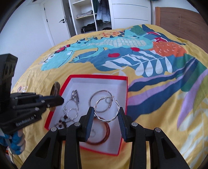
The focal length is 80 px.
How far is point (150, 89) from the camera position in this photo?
8.57 inches

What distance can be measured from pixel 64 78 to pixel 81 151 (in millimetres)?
296

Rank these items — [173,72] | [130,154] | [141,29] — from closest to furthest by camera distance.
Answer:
[130,154] → [173,72] → [141,29]

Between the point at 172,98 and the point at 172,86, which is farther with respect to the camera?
the point at 172,86

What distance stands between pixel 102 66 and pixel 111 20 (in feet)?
4.149

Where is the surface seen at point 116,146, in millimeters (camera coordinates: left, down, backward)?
(-23, 128, -143)

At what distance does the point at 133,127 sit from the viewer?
0.235 ft

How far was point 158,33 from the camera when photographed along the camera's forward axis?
45.8 centimetres

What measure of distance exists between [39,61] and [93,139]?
948 millimetres

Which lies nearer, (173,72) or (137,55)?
(173,72)

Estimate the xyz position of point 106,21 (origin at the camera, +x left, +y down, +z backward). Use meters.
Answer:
(-0.006, -1.175, -1.028)

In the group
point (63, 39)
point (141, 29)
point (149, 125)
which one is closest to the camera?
point (149, 125)

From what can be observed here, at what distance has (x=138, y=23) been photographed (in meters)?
0.972

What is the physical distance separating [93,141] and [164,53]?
48.8 cm

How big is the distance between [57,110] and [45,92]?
0.149 m

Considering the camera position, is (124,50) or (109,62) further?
(124,50)

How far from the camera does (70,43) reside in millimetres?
714

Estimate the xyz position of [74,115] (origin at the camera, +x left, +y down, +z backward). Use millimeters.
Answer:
(91, 77, -211)

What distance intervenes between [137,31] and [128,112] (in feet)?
2.874

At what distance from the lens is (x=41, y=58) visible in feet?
2.249

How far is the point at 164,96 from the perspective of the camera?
0.631 feet

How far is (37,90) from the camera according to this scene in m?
0.310

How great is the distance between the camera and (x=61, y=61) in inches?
18.04
